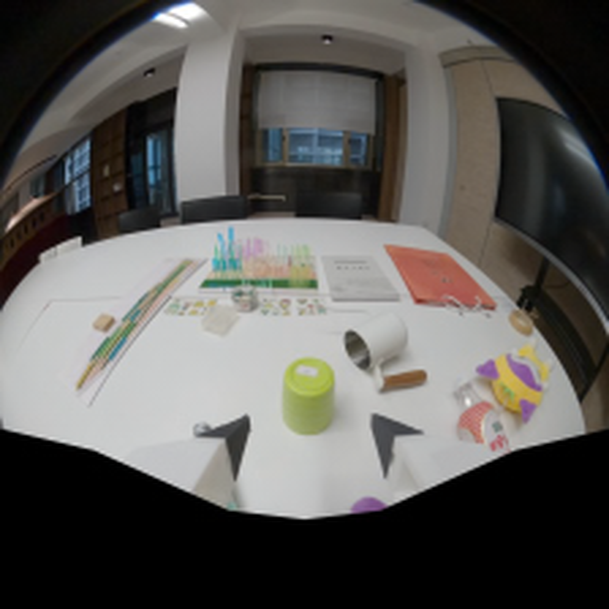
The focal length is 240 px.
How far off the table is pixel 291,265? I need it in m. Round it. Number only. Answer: 0.04
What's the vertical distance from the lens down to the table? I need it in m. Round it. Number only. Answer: 0.30
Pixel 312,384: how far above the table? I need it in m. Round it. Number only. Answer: 0.09
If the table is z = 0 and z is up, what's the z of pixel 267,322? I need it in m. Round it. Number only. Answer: 0.00
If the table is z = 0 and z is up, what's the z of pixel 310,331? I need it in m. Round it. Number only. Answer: 0.00
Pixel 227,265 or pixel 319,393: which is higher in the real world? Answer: pixel 319,393
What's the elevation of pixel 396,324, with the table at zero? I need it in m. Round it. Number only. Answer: 0.08
